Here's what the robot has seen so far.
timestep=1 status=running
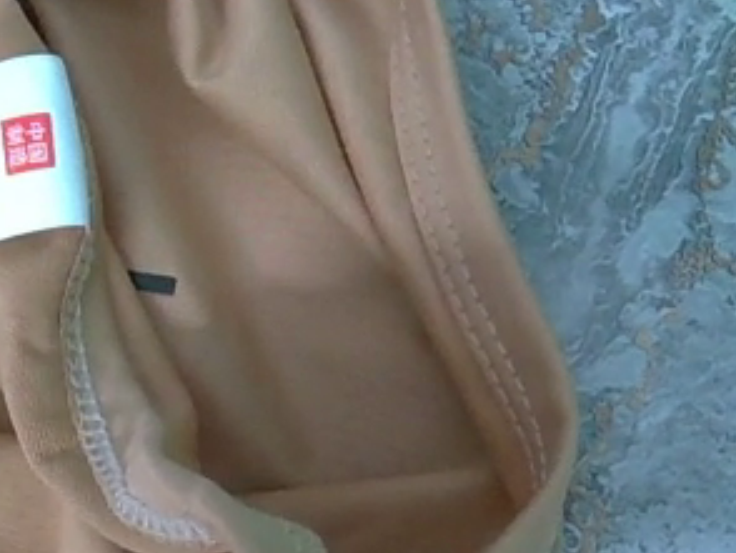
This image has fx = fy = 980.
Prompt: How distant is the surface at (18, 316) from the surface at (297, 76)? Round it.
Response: Approx. 2 inches.

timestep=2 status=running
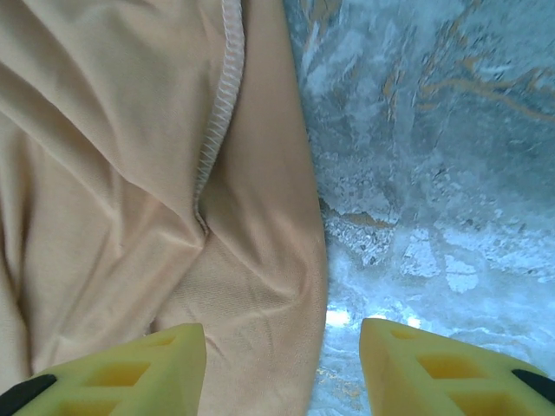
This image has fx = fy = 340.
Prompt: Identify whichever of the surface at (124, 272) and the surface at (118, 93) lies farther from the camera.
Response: The surface at (124, 272).

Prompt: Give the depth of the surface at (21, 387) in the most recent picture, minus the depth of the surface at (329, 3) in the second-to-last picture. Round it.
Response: -4 inches.

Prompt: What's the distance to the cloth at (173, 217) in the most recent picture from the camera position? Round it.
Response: Approx. 5 inches.

